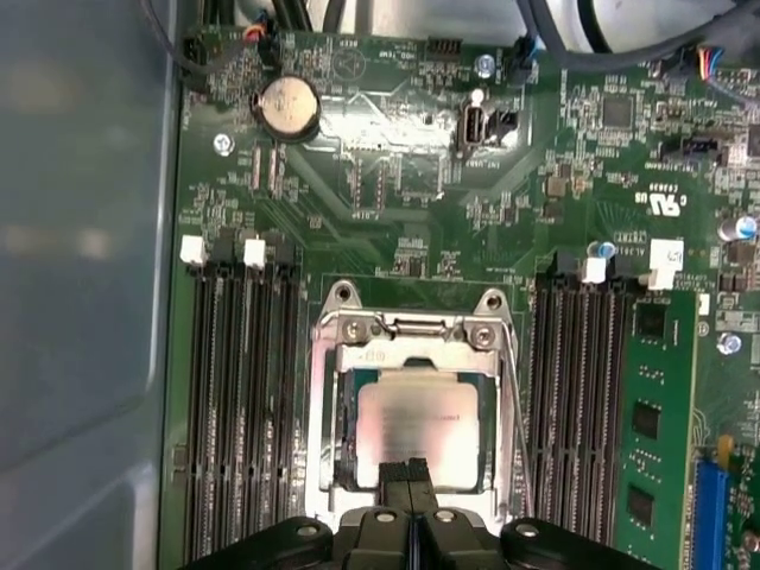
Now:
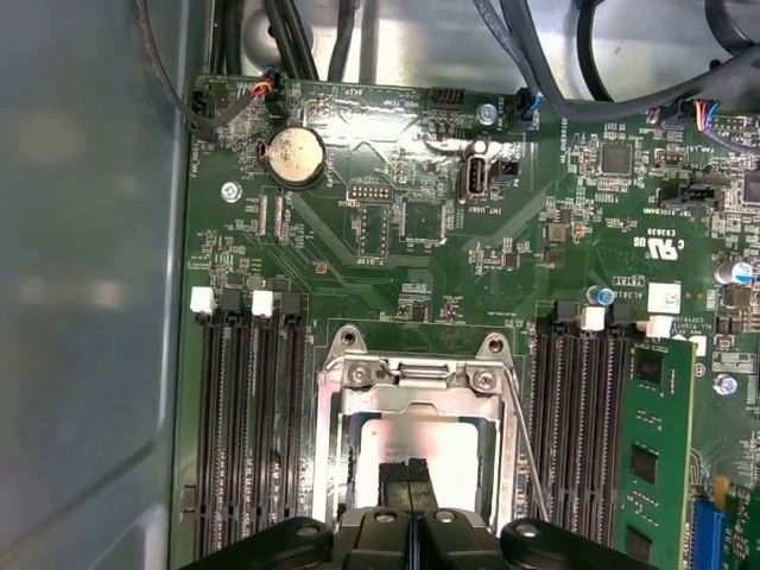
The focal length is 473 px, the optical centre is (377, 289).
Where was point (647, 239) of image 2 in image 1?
[649, 194]
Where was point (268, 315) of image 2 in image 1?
[261, 266]
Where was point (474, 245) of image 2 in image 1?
[472, 199]
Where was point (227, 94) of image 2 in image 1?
[219, 44]
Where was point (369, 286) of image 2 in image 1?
[365, 241]
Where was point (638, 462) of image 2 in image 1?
[640, 419]
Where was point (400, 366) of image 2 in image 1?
[396, 321]
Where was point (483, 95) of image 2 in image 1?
[481, 47]
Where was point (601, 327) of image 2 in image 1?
[602, 279]
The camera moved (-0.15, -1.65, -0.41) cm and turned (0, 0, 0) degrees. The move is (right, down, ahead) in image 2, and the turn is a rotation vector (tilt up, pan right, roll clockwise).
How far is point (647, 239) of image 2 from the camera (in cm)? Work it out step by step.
In image 1: (649, 194)
Lens distortion: small
Corrected for the turn = (649, 194) rotated by (0, 0, 0) degrees = (649, 194)
Parallax in y = 194 − 239 = -45 px
Pixels from centre = 194 − 289 = -95 px
Depth = (focal length × move down − pixels from centre × move ahead) / parallax = (473 × (-1.65) − (-95) × (-0.41)) / (-45) = (-780.45 − 38.95) / (-45) = -819.4 / (-45) = 18.2 cm
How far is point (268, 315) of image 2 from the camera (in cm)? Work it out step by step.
In image 1: (261, 266)
Lens distortion: small
Corrected for the turn = (261, 266) rotated by (0, 0, 0) degrees = (261, 266)
Parallax in y = 266 − 315 = -49 px
Pixels from centre = 266 − 289 = -23 px
Depth = (focal length × move down − pixels from centre × move ahead) / parallax = (473 × (-1.65) − (-23) × (-0.41)) / (-49) = (-780.45 − 9.43) / (-49) = -789.88 / (-49) = 16.1 cm
